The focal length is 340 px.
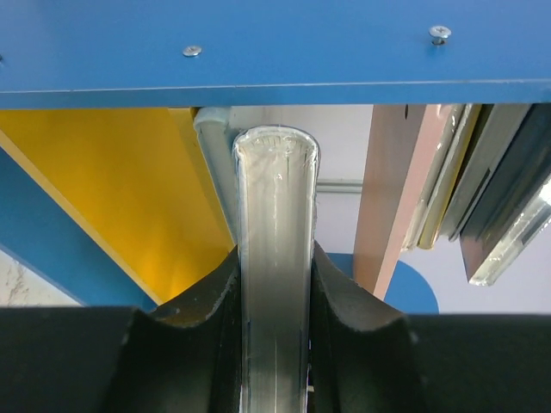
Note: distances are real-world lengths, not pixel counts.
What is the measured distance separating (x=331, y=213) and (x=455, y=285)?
12.44 inches

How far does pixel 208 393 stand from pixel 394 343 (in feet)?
0.15

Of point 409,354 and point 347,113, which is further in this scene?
point 347,113

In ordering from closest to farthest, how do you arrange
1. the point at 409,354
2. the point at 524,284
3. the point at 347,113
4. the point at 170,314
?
1. the point at 409,354
2. the point at 170,314
3. the point at 347,113
4. the point at 524,284

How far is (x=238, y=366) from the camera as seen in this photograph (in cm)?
10.1

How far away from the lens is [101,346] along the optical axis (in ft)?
0.11

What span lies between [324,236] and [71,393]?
0.77 m

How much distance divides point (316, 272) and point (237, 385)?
4.1 cm

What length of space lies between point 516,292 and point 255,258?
0.83m

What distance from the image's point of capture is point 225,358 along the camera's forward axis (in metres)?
0.08

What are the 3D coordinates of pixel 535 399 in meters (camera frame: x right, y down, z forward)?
(0.022, 0.017, 0.029)

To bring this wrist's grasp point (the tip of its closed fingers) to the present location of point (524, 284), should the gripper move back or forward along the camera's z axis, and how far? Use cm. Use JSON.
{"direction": "forward", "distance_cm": 58.3}

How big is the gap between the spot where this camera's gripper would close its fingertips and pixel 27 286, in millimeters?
393

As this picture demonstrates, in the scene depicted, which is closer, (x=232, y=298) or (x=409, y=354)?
(x=409, y=354)

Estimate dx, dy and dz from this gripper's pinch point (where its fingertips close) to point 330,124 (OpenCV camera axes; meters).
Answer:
(0.095, -0.176, 0.484)

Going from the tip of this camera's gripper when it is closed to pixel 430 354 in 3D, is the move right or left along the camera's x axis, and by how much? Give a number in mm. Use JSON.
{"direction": "right", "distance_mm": 16}

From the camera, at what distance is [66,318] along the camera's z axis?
0.04 m

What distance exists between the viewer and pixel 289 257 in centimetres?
10.5

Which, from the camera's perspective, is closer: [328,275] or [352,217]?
[328,275]

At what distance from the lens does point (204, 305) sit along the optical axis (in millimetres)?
83

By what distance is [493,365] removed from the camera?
0.03 meters

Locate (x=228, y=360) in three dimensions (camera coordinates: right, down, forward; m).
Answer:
(-0.013, 0.039, 0.085)

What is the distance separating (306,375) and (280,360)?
1.0 centimetres

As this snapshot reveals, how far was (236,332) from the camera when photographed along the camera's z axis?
0.10 m

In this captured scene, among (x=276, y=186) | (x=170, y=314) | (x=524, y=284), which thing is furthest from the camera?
(x=524, y=284)

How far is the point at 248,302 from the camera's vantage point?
4.24 inches

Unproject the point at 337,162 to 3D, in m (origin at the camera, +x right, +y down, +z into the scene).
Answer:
(0.124, -0.099, 0.729)
